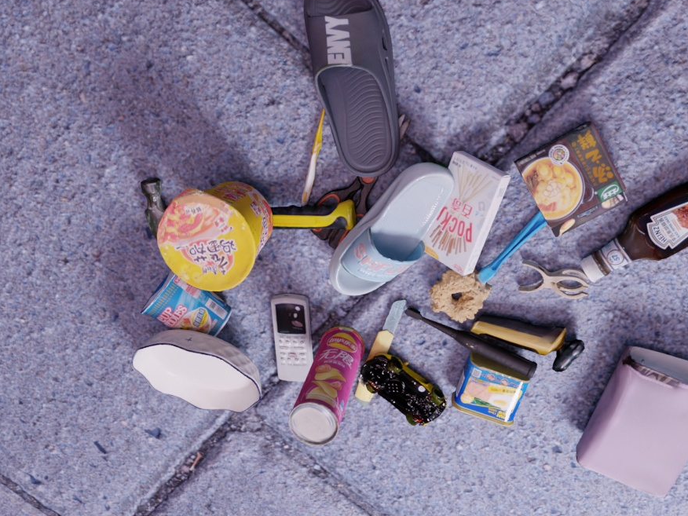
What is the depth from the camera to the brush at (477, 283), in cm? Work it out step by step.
Opposite edges: (539, 211), (454, 320)
True size across the line of sight ≈ 20.0 cm
Size in the image = √((539 - 454)² + (320 - 211)²) = 138 px
Focal length ≈ 720 px
Depth = focal length × true size / size in the image = 720 × 20.0 / 138 = 104.3 cm
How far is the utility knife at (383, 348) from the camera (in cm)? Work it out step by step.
Opposite edges: (397, 300), (361, 402)
True size across the line of sight ≈ 17.0 cm
Size in the image = √((397 - 361)² + (402 - 300)²) = 108 px
Depth = focal length × true size / size in the image = 720 × 17.0 / 108 = 113.3 cm
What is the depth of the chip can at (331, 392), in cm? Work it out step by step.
Opposite edges: (349, 327), (306, 442)
True size across the line of sight ≈ 18.0 cm
Size in the image = √((349 - 306)² + (442 - 327)²) = 123 px
Depth = focal length × true size / size in the image = 720 × 18.0 / 123 = 105.4 cm
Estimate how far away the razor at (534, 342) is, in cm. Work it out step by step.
Opposite edges: (481, 315), (575, 359)
True size across the line of sight ≈ 15.5 cm
Size in the image = √((575 - 481)² + (359 - 315)²) = 104 px
Depth = focal length × true size / size in the image = 720 × 15.5 / 104 = 107.3 cm
